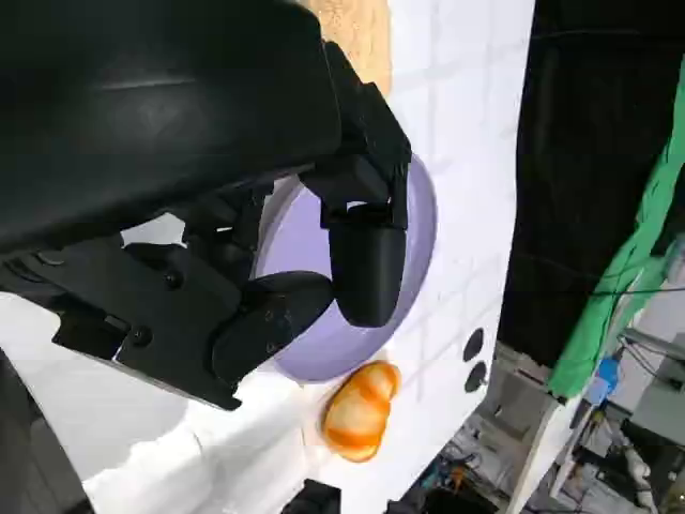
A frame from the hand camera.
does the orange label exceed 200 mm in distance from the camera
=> There isn't an orange label in this view.
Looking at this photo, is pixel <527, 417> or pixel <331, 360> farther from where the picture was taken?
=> When pixel <527, 417> and pixel <331, 360> are compared by camera distance, the farther is pixel <527, 417>.
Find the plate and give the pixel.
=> <423, 214>
